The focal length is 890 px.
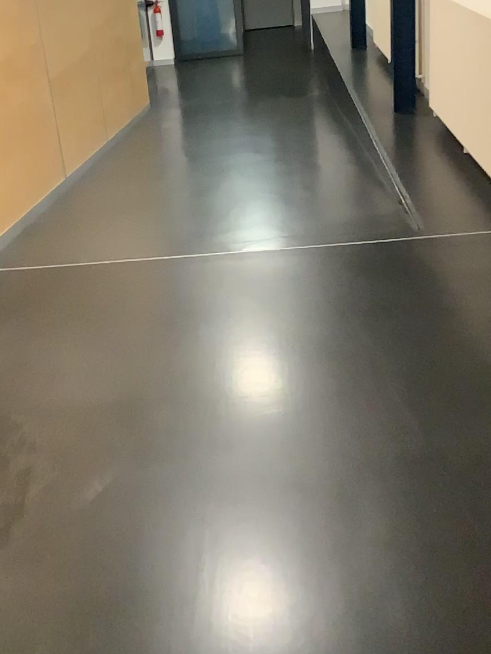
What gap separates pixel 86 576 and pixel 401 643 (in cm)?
74

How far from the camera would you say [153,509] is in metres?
2.36

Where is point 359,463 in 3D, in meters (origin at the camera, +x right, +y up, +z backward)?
(0.31, -0.37, -2.48)

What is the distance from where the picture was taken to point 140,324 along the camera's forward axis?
3407 mm

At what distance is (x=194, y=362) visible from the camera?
122 inches

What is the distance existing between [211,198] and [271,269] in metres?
1.23

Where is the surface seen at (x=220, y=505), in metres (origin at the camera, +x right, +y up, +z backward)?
(-0.07, -0.46, -2.35)

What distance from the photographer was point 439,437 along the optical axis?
2.54 metres

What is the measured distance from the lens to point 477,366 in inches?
114

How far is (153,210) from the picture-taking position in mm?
4779

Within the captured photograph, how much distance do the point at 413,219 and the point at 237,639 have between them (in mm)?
2766

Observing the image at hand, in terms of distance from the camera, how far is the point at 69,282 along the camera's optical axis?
3.89 meters

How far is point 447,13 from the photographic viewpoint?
4937 mm

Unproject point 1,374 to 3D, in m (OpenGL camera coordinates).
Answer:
(-0.86, -0.17, -3.12)

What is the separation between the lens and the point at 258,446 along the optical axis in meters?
2.59
